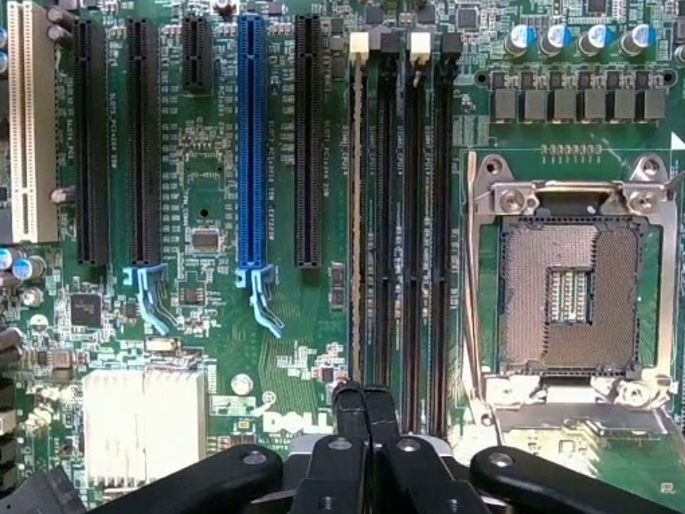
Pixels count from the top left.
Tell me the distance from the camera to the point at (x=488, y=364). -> About 199 mm
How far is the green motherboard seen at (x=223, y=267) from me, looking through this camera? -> About 199 mm
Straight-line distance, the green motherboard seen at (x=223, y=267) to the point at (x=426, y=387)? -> About 88 mm
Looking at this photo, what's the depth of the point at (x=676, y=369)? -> About 200 mm
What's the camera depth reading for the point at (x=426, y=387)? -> About 199 mm
